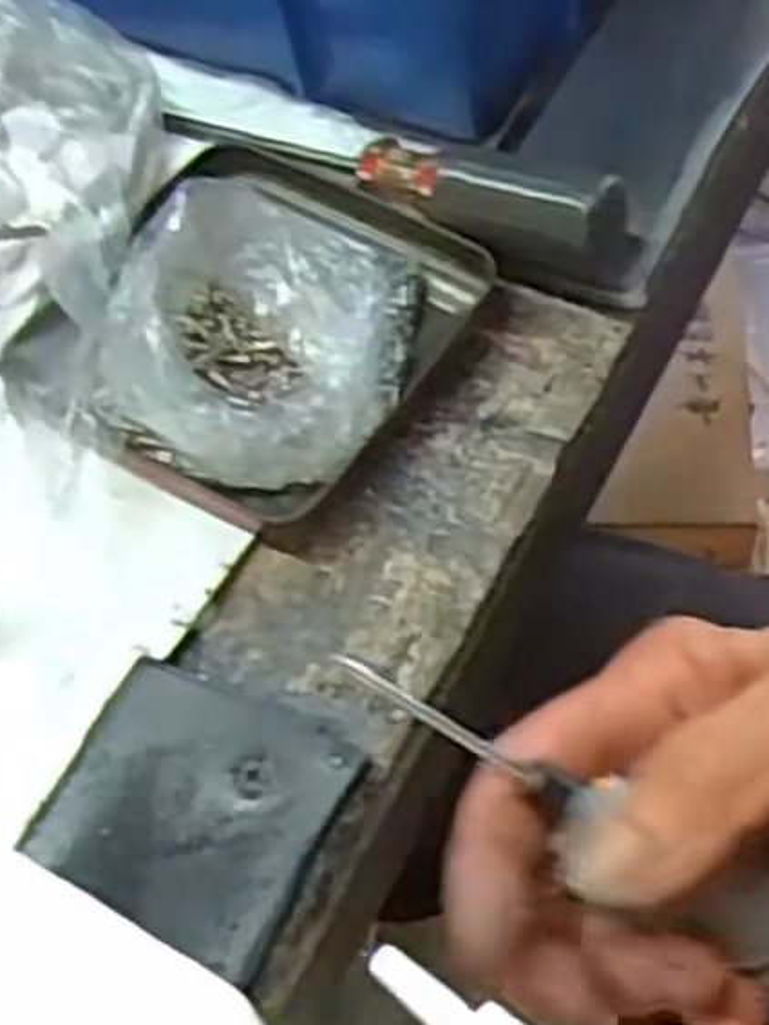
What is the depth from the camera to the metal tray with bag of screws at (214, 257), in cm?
32.9
